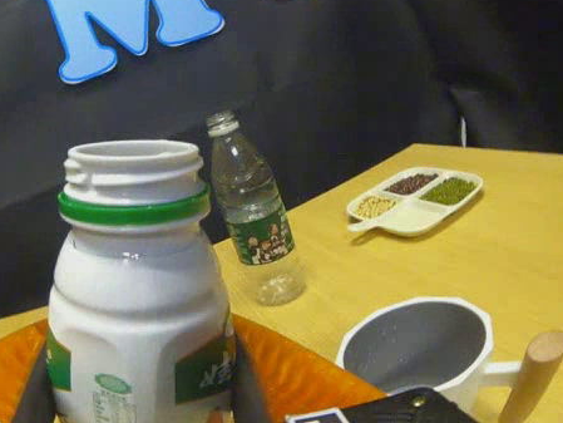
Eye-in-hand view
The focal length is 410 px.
[request] Is pixel (319, 122) nearer the camera than pixel (193, 114), or is it the reverse?
[A] pixel (319, 122)
[B] pixel (193, 114)
[reply] B
[request] Let me know the depth of the white juice bottle near (137, 318).
[A] 7.0 in
[B] 13.8 in
[C] 26.8 in
[D] 3.6 in
[reply] D
[request] how far away is pixel (193, 114) from pixel (267, 284)
[A] 19.0 in
[B] 37.6 in
[reply] A
[request] distance from the white juice bottle near (137, 318) to the white sectioned dish near (415, 198)?
[A] 9.1 in
[B] 19.8 in
[C] 4.2 in
[reply] B
[request] How much distance separates the camera from the white sectioned dish near (415, 198)?
[A] 21.3 in
[B] 2.8 in
[C] 5.5 in
[D] 10.8 in
[reply] A
